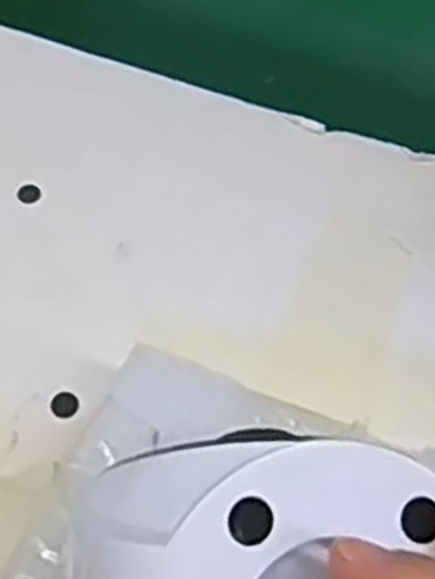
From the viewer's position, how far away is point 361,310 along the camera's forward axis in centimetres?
39.5

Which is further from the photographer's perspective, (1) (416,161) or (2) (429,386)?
(1) (416,161)

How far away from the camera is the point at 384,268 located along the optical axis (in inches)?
16.05

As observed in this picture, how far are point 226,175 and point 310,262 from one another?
61 millimetres

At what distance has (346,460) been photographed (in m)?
0.21

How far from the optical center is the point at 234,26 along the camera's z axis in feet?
4.05

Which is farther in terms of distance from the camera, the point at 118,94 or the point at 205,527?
the point at 118,94

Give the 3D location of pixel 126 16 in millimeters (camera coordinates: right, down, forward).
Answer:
(-125, -370, 1188)

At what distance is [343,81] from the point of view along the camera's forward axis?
126.2 cm

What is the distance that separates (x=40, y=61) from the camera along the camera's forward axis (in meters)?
0.46

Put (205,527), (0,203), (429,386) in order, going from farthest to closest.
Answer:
(0,203), (429,386), (205,527)

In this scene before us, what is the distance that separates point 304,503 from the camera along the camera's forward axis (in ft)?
0.69

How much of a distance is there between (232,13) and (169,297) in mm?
921

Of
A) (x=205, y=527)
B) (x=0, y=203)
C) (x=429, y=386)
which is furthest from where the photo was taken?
(x=0, y=203)

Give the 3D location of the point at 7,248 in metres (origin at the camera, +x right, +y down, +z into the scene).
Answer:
(-0.093, -0.019, 0.404)

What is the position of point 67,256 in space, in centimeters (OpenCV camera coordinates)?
(-6.6, -1.5, 40.2)

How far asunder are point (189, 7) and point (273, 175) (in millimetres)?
850

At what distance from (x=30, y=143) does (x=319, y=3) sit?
2.928 ft

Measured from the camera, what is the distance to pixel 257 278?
40.2 cm

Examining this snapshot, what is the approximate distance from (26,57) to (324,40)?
2.810 ft

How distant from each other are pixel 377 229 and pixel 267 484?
0.23 meters

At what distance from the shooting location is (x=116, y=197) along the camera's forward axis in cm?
41.9

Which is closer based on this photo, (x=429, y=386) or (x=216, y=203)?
(x=429, y=386)
